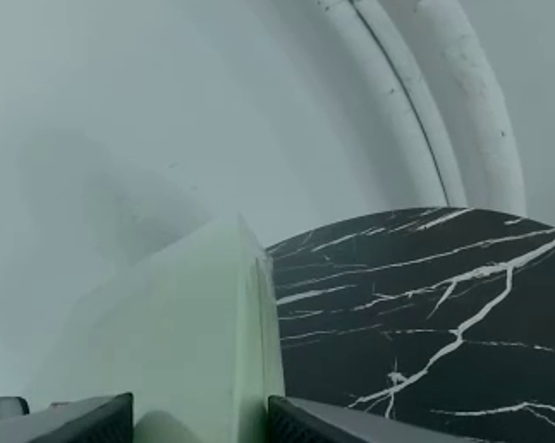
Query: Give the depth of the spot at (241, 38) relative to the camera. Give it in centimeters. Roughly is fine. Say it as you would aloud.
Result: Seventy-five centimetres.
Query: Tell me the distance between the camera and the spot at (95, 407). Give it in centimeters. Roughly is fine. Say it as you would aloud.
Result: Five centimetres.
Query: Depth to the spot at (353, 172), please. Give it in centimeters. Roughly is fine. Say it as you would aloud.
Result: Ninety-one centimetres.
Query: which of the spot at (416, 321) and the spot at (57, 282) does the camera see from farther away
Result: The spot at (57, 282).
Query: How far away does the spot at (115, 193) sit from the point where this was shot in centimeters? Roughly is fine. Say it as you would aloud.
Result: Fifty-three centimetres.
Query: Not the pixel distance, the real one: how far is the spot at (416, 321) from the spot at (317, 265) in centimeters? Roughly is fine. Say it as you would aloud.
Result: Twenty-one centimetres.
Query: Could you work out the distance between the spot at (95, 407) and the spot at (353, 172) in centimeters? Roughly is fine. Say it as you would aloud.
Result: Ninety-three centimetres.
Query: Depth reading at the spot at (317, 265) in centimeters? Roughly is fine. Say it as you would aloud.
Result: Forty-one centimetres.
